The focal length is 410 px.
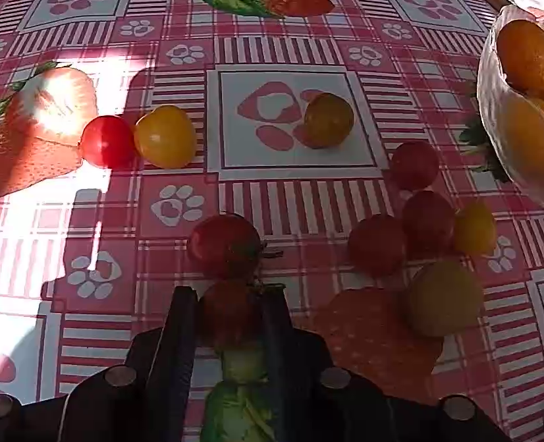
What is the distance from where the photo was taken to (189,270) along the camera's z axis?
13.5 cm

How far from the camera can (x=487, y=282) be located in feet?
0.465

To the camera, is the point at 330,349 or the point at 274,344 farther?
the point at 330,349

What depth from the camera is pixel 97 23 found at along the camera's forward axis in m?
0.203

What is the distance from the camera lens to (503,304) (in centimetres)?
13.8

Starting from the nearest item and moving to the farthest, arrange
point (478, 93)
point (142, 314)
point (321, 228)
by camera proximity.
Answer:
point (142, 314)
point (321, 228)
point (478, 93)

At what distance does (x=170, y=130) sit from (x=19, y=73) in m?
0.115

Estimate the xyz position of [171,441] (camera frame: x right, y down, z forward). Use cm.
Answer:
(-1.8, 4.3, 6.9)

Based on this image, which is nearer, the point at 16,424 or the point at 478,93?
the point at 16,424

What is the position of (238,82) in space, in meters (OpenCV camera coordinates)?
(-0.015, -0.065, 0.184)

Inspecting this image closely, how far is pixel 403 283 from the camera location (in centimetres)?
13.9

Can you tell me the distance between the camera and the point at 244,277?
13.2 centimetres

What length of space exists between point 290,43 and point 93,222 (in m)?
0.140

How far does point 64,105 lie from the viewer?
0.167m

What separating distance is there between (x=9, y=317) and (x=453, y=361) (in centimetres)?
15.4

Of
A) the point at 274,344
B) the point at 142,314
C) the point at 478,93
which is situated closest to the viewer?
the point at 274,344

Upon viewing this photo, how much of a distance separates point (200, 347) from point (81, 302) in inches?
1.68

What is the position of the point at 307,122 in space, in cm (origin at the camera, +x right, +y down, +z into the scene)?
(1.5, -3.9, 15.8)

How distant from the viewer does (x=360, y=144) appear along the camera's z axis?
0.171 metres

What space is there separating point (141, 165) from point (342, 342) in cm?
10.1

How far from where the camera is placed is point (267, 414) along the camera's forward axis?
0.113 meters
